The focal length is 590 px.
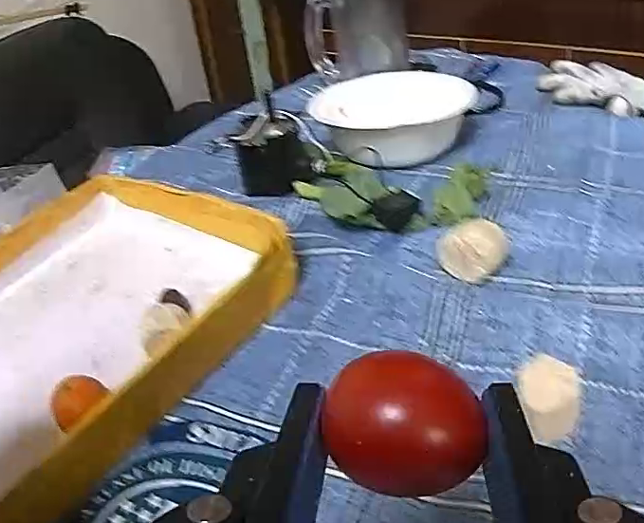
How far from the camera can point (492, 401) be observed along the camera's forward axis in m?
0.11

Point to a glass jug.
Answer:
[360, 28]

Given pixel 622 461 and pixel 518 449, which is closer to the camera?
pixel 518 449

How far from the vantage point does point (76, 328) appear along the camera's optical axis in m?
0.38

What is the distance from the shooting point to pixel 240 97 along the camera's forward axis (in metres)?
1.59

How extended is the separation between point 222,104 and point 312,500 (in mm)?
1386

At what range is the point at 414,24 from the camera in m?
1.01

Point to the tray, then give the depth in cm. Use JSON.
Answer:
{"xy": [275, 252], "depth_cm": 35.8}

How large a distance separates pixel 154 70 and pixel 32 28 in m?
0.33

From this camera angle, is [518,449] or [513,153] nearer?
[518,449]

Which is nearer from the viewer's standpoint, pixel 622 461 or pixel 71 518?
pixel 622 461

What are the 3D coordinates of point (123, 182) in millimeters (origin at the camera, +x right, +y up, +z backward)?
(-170, 66, -476)

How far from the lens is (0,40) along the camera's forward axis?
1.13m

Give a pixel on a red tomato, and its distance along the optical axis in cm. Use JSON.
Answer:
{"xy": [405, 437], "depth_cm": 9.9}

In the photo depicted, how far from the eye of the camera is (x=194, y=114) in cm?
137.7

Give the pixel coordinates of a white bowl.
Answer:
[394, 114]

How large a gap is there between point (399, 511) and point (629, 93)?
0.50 meters

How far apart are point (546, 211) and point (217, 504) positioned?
380mm

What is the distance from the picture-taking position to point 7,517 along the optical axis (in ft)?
0.74

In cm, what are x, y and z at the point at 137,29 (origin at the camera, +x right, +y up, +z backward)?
(-53.8, 64.4, -150.7)

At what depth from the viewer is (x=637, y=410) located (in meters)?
0.25
